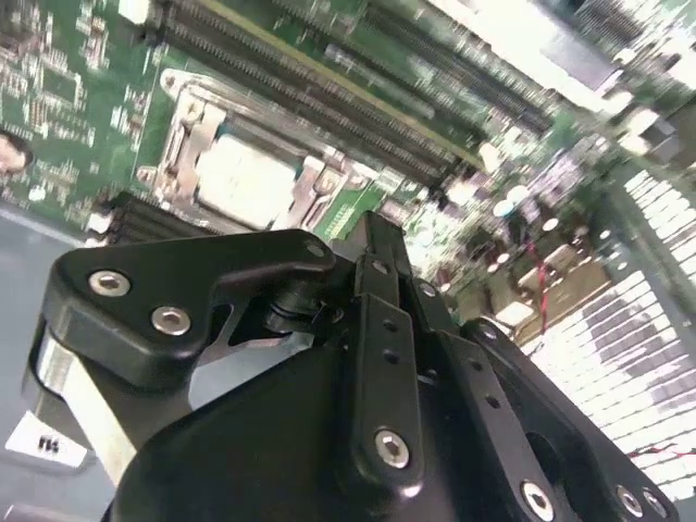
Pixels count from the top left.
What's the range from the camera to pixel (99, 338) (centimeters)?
6.6

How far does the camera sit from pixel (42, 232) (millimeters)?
247

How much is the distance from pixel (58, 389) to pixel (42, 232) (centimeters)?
21.6

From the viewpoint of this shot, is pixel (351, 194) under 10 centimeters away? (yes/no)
No.

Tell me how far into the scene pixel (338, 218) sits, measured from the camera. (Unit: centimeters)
23.1

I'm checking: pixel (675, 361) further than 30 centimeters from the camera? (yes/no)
No.

